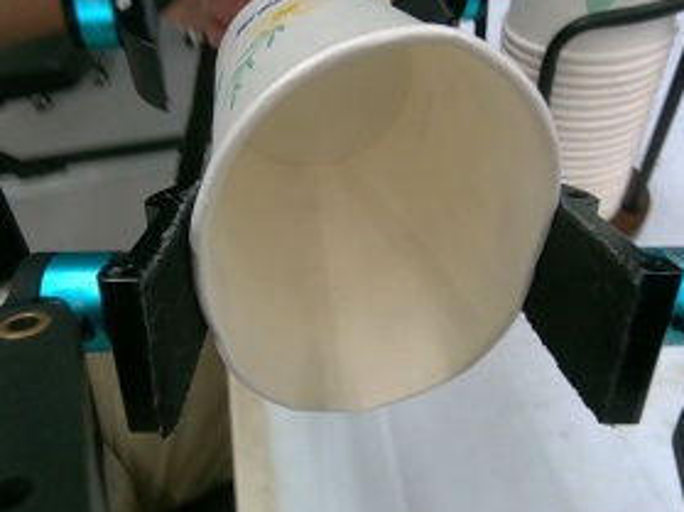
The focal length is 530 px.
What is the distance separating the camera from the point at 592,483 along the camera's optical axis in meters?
0.208

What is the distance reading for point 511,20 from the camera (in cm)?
23.8

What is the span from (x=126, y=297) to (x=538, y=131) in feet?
0.210

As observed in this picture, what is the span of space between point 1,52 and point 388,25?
462 mm

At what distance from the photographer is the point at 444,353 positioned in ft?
0.339

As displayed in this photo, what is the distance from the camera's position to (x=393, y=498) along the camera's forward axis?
21.1 cm

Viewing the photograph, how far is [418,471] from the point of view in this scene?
8.53 inches

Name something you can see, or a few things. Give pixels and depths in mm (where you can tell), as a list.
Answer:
- cup (381, 199): 135 mm
- black wire holder (677, 79)

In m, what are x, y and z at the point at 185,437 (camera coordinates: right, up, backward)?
(-0.114, -0.131, -0.383)

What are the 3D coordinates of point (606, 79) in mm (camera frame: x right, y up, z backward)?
(110, 73, -223)

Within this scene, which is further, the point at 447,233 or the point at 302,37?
the point at 447,233

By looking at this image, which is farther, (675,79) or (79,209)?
(79,209)

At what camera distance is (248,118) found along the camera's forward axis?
0.069m

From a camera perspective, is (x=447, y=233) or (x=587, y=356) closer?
(x=587, y=356)

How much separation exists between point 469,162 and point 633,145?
19.4 cm

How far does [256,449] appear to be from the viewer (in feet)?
0.750

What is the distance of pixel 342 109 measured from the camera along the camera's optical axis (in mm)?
138

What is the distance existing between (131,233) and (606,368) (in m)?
1.345
